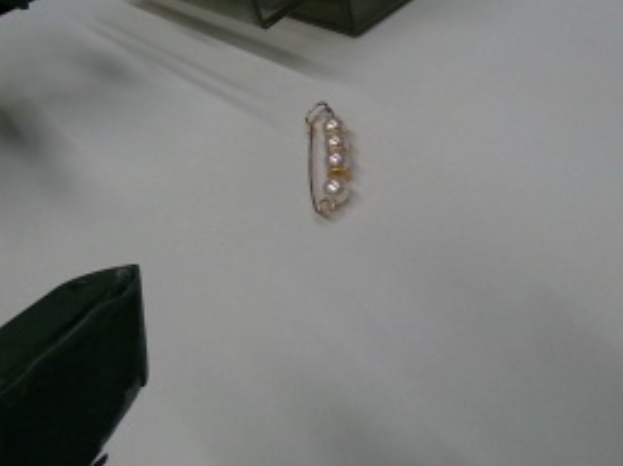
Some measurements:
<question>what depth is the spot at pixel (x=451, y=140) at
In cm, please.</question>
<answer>23cm from the camera.</answer>
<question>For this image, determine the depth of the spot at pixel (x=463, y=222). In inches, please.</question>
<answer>The spot at pixel (x=463, y=222) sits about 8in away.</answer>
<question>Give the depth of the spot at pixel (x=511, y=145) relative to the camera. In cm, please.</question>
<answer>22cm.</answer>
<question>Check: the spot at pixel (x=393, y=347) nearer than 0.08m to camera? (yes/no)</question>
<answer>no</answer>
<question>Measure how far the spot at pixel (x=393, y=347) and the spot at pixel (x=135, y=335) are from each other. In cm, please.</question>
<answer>Close to 11cm.</answer>
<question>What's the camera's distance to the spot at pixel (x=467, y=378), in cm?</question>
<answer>It's about 16cm away.</answer>
